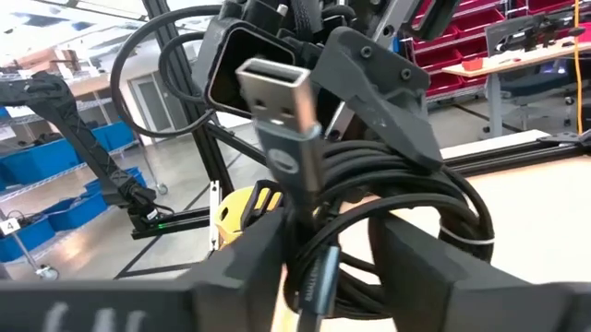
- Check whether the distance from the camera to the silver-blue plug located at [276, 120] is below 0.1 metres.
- Yes
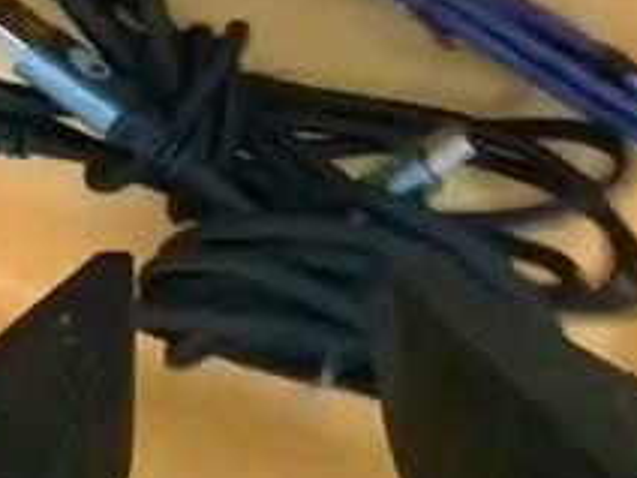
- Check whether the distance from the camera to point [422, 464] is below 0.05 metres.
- No
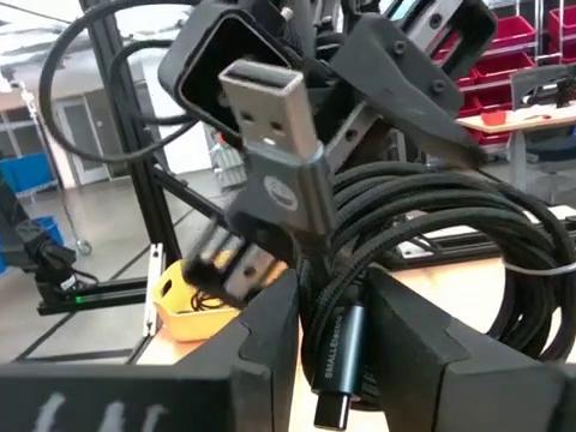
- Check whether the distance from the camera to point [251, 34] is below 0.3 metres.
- Yes
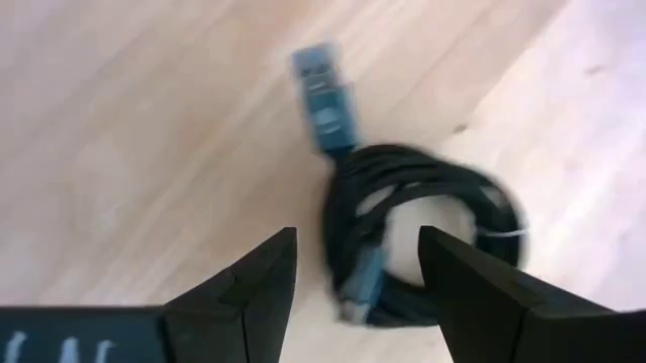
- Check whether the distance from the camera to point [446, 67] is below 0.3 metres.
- Yes
